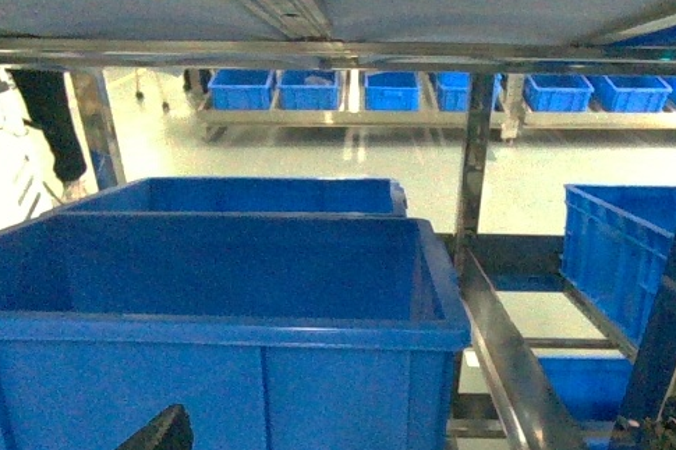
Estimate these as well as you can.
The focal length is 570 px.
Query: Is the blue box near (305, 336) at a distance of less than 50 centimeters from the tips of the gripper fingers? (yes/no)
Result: Yes.
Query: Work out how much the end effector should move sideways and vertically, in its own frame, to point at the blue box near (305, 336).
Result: 5.1 centimeters to the left, then 13.4 centimeters down.
